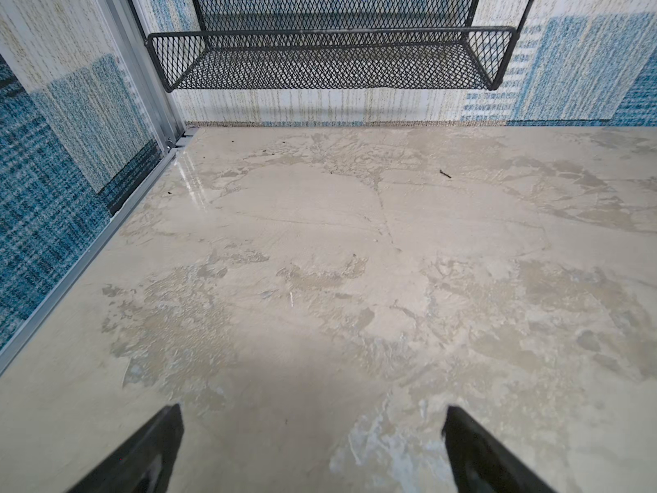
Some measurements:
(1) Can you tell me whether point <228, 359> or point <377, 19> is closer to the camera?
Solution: Point <228, 359> is closer.
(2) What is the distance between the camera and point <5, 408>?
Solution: Point <5, 408> sits about 16.0 cm away.
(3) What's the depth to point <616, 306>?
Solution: 20.3 cm or so.
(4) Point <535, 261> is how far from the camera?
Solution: Point <535, 261> sits about 22.9 cm away.
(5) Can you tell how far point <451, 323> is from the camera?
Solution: Maybe 19.5 cm.
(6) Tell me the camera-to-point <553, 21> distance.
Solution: Roughly 33.0 cm.
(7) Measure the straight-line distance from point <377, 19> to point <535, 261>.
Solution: Roughly 30.0 cm in a straight line.
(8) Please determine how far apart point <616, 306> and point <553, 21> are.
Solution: Just about 31.6 cm.
